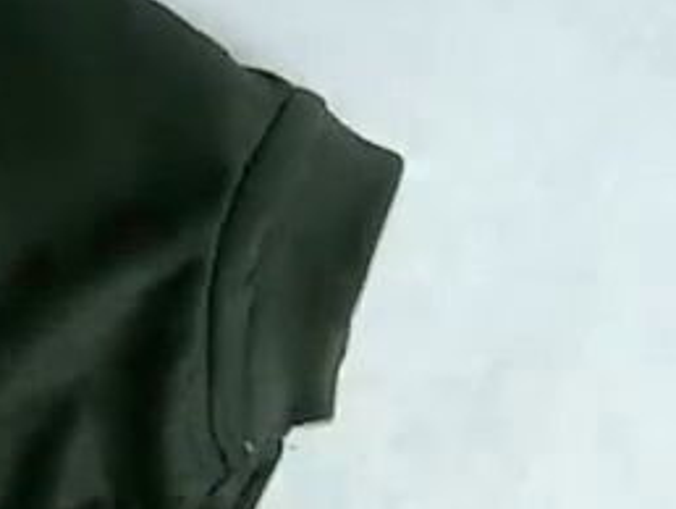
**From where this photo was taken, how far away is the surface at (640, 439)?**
10.2 inches.

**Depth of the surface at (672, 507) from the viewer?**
10.3 inches.

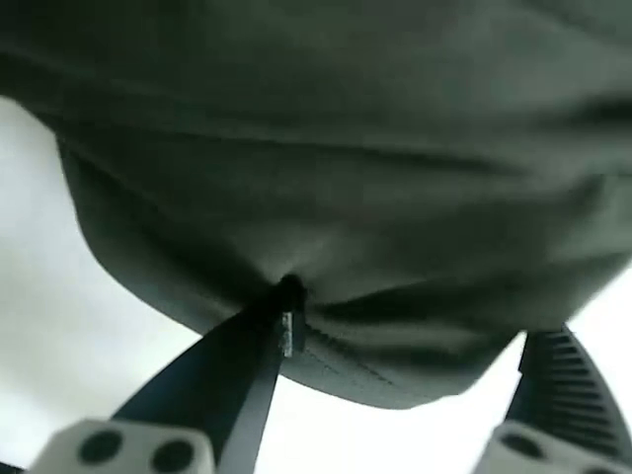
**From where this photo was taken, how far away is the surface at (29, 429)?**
7.0 inches.

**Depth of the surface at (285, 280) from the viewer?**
4.7 inches.

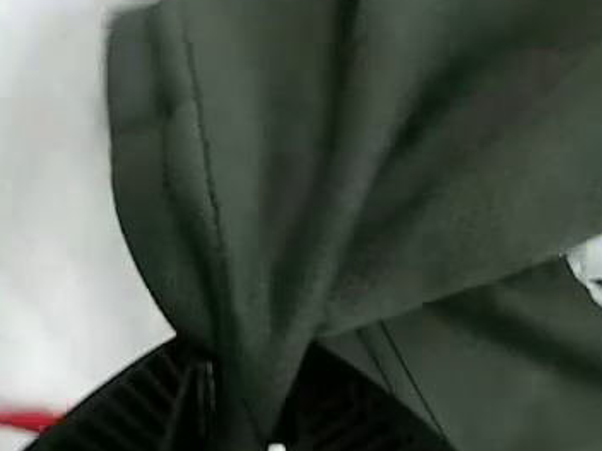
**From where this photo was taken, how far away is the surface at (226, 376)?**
4.8 inches.

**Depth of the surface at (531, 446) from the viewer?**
8.1 inches.

